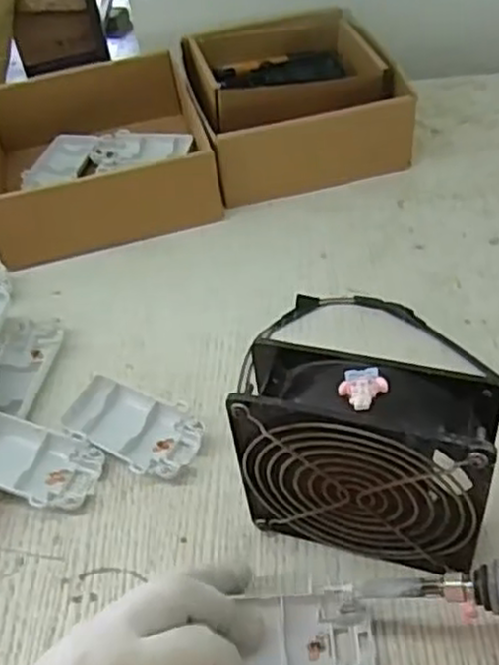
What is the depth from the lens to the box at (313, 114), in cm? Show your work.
Edges: (208, 132), (412, 88)
Physical size across the line of sight ≈ 19.8 cm
Apparent size = √((412 - 208)² + (132 - 88)²) = 209 px
Focal length ≈ 710 px
Depth = focal length · physical size / apparent size = 710 · 19.8 / 209 = 67.3 cm
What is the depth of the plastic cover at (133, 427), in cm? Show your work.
Edges: (81, 393), (193, 461)
Physical size across the line of sight ≈ 8.4 cm
Apparent size = √((193 - 81)² + (461 - 393)²) = 131 px
Depth = focal length · physical size / apparent size = 710 · 8.4 / 131 = 45.5 cm
